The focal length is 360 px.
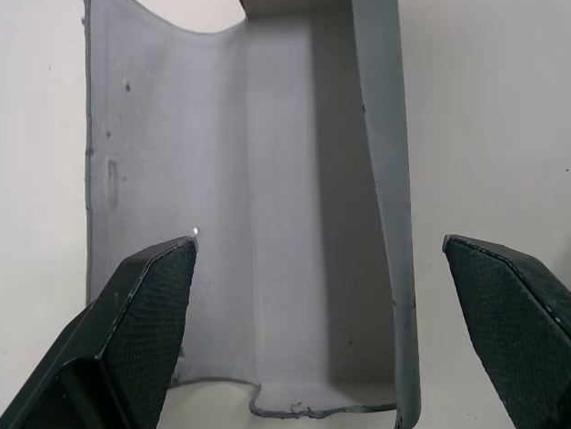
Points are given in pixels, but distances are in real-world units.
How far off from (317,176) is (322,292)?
47 millimetres

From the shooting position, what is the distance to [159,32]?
0.549ft

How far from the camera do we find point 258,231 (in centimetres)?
15.5

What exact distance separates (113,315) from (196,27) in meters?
0.153

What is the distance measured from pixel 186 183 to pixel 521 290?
13.2 centimetres

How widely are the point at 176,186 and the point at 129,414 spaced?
0.111 meters

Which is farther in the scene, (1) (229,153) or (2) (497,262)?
(1) (229,153)

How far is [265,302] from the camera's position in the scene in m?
0.151

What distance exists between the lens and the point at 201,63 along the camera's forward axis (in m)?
0.168

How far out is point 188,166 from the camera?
161mm

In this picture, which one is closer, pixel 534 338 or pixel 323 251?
pixel 534 338

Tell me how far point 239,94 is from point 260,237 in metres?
0.065

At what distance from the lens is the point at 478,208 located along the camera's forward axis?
0.430 feet

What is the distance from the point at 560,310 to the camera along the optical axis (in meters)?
0.060

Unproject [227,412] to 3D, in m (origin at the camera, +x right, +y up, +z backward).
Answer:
(-0.024, -0.084, -0.150)

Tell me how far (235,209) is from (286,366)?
2.71 inches

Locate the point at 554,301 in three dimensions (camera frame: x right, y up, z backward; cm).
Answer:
(4.8, -1.5, -6.2)

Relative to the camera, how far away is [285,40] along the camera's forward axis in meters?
0.158

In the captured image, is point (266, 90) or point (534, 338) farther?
point (266, 90)

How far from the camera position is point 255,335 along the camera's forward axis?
0.151 metres

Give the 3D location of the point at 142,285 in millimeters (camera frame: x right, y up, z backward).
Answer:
(-27, -13, -67)
